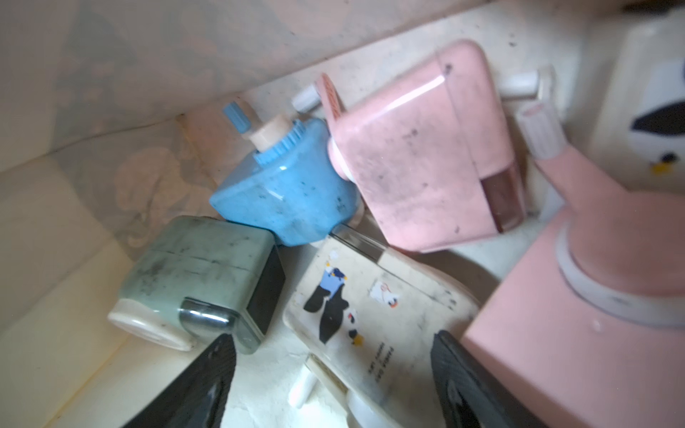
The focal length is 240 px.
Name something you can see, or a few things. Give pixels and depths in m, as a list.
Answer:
- white pencil sharpener (371,315): 0.118 m

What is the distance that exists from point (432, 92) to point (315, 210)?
8.9 centimetres

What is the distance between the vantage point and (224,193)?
168 millimetres

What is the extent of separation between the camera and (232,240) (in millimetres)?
161

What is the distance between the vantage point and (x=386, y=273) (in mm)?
124

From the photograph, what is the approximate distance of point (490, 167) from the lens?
0.096m

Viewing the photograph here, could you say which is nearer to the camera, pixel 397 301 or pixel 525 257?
pixel 525 257

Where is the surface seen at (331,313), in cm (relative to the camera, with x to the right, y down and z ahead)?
(-0.2, 5.1, 12.5)

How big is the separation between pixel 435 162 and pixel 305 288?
3.64 inches

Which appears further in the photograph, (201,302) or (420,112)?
(201,302)

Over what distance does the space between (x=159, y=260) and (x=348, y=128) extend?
0.154m

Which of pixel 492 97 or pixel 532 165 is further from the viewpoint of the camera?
pixel 532 165

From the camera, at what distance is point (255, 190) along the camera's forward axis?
0.500 feet

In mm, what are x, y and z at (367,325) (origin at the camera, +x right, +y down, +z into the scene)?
(16, 53, 117)

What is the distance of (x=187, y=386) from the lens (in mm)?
68

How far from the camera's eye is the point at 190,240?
168 millimetres

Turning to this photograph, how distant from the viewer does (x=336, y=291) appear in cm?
13.0

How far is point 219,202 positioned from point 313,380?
0.413ft
